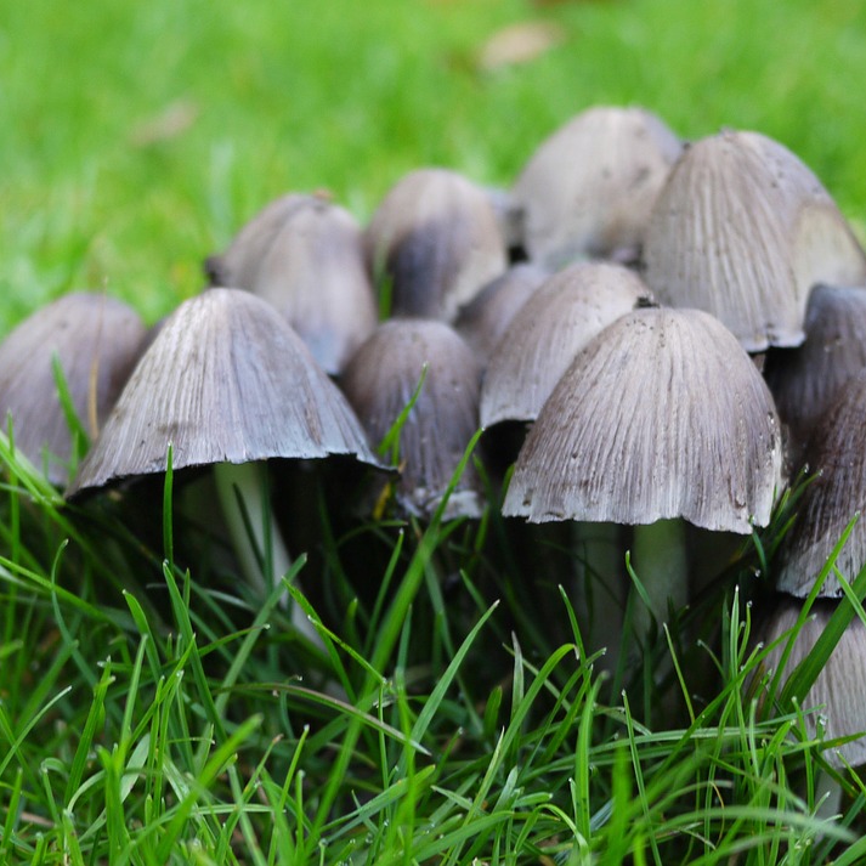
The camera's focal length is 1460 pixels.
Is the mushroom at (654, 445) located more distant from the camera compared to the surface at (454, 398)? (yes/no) No
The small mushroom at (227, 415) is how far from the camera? Approximately 24.3 cm
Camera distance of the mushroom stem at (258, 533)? Approximately 28.1 cm
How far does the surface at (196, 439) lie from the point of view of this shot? Approximately 24.0 cm
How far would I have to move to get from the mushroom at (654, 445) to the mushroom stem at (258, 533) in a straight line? Approximately 8.5 cm
